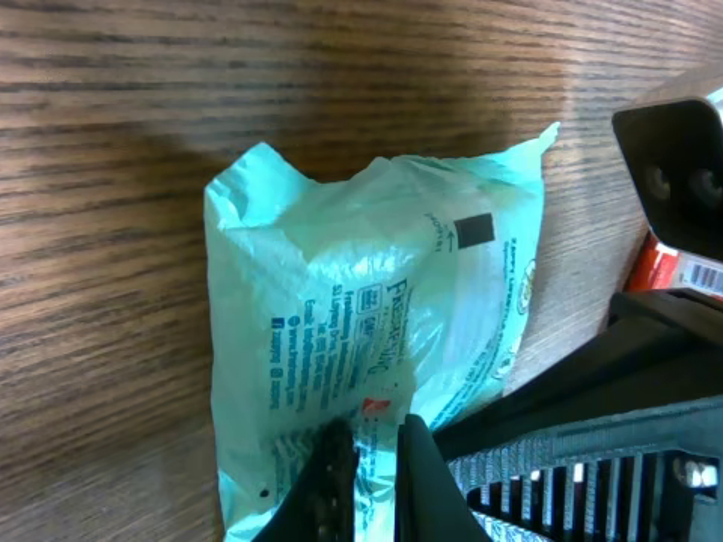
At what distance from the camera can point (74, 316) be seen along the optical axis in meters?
0.074

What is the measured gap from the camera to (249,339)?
8.0 cm

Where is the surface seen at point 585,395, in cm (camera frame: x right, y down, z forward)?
(5.0, 2.8, 10.8)

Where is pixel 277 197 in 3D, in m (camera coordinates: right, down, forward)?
(-0.013, -0.012, 0.079)

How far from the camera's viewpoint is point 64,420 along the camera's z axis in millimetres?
78

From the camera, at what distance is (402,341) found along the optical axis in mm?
96

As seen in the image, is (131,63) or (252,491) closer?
(131,63)

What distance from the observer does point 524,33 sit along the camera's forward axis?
0.119 meters

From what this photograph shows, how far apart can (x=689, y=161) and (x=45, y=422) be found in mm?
134

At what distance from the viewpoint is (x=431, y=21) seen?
0.324 feet

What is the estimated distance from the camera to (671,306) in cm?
12.7

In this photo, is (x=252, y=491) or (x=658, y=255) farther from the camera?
(x=658, y=255)

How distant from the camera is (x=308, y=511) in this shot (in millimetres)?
63

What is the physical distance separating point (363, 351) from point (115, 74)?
0.194 ft

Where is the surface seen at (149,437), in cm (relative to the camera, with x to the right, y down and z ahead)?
(-3.9, 3.0, 8.9)

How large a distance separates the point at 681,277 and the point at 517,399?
166 millimetres

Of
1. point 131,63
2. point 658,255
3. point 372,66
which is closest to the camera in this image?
point 131,63

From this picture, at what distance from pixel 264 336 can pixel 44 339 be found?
3.2cm

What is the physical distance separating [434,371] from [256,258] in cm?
5.0

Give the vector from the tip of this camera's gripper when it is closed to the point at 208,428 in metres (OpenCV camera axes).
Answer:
(-0.031, -0.003, 0.002)

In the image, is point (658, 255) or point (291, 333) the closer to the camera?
point (291, 333)

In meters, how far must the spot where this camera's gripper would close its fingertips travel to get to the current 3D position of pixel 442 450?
0.025

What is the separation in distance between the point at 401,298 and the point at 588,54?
10.3cm

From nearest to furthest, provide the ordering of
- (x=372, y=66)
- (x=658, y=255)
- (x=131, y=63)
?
(x=131, y=63) → (x=372, y=66) → (x=658, y=255)

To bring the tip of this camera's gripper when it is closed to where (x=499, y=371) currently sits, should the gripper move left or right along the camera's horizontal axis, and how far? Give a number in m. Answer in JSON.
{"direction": "right", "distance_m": 0.033}

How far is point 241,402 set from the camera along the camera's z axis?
8.5 cm

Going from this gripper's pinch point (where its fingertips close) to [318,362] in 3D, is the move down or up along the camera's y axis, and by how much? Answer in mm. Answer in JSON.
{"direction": "up", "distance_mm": 18}
